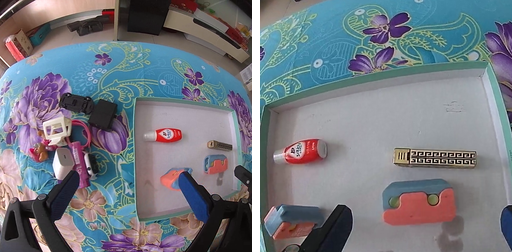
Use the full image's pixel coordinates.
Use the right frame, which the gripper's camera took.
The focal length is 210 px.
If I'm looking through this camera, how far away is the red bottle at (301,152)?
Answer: 223 millimetres.
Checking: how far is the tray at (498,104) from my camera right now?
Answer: 192 millimetres.
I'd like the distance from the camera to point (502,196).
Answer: 181 millimetres.
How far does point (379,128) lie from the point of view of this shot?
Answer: 232 millimetres.
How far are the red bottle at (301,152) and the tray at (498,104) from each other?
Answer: 223 millimetres.
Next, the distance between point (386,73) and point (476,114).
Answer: 110 millimetres.
